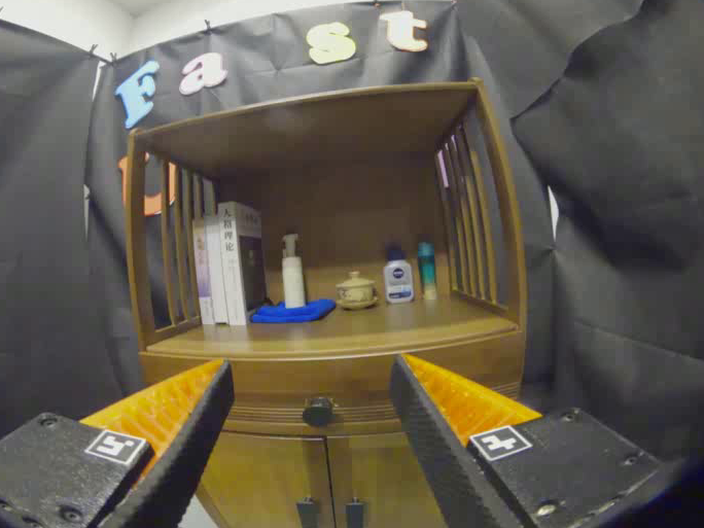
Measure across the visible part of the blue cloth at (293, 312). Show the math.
Actual size ≈ 16.4 cm
Endpoints: (251, 318), (334, 307)
Apparent size = √((334 − 251)² + (318 − 307)²) = 84 px
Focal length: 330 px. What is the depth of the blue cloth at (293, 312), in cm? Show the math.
Distance = focal length × actual size ÷ apparent size = 330 × 16.4 ÷ 84 = 64.4 cm
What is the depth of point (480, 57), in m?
1.025
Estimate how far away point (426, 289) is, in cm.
68.8
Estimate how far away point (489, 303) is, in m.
0.470
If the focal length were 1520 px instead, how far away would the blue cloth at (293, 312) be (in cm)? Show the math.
Distance = focal length × actual size ÷ apparent size = 1520 × 16.4 ÷ 84 = 296.8 cm
